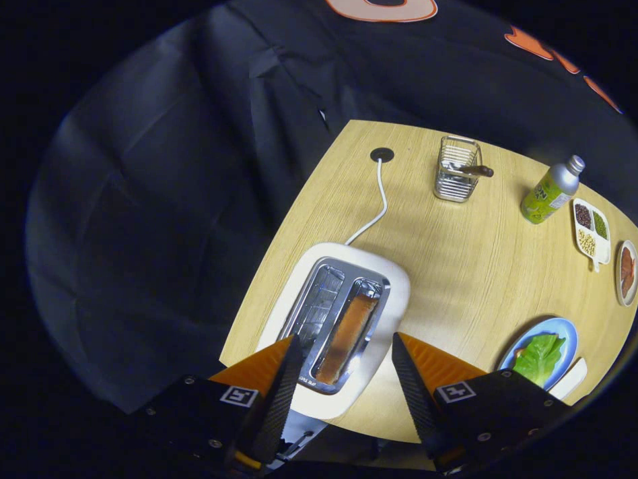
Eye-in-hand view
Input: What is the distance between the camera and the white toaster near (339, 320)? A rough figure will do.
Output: 0.20 meters
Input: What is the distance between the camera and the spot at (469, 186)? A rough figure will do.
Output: 0.31 meters
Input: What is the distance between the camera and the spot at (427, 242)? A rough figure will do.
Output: 0.36 meters
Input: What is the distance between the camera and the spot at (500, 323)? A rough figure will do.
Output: 0.25 meters
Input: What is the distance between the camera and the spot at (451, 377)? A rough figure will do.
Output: 0.07 meters
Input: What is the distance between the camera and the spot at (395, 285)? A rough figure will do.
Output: 0.19 meters
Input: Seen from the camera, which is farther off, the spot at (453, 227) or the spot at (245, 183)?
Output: the spot at (245, 183)
